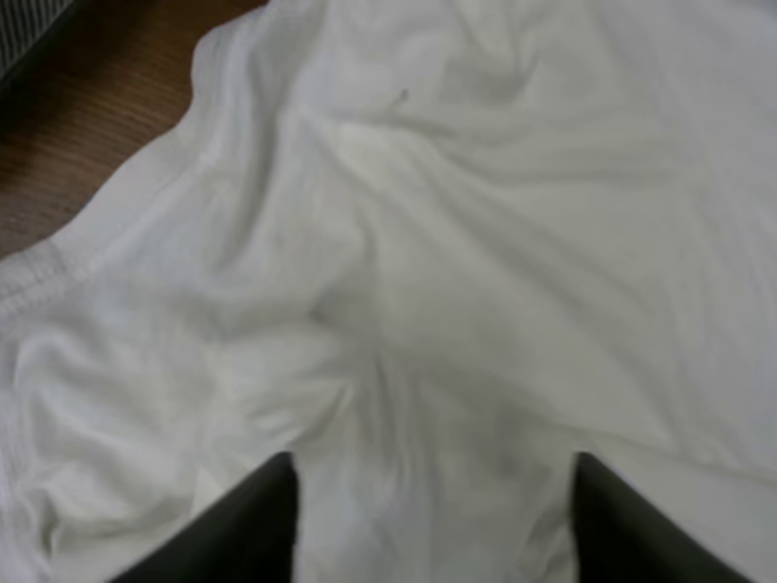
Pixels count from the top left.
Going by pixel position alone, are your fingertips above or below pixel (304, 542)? Above
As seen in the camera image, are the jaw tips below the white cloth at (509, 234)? Yes
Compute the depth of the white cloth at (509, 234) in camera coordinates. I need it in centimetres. Around 22.3 cm
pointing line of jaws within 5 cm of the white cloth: Yes
